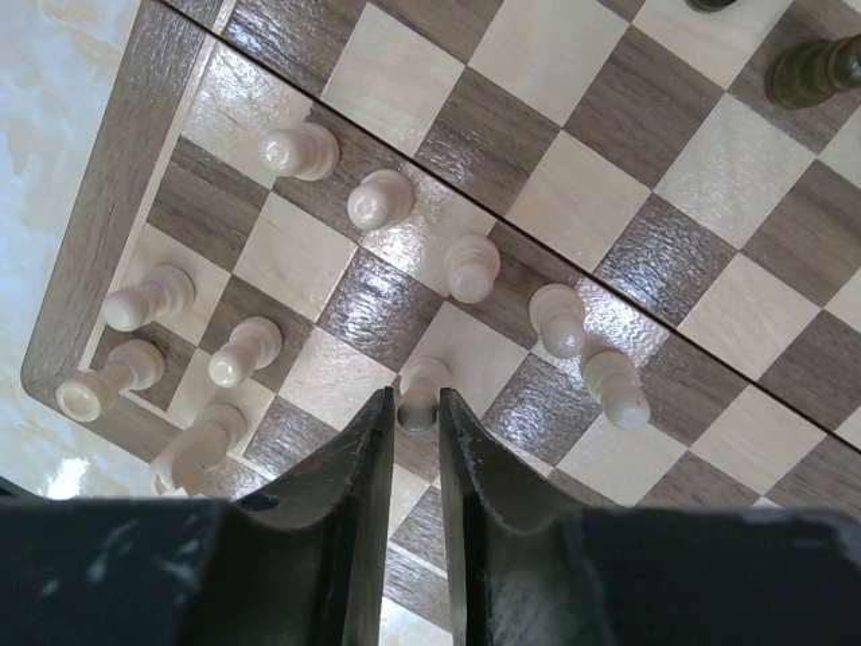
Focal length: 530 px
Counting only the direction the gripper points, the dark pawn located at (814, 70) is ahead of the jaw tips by 4.1 centimeters.
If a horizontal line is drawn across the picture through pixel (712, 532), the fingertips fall above it.
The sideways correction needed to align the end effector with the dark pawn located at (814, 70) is 9.2 centimeters right.
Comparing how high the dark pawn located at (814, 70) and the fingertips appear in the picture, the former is higher.
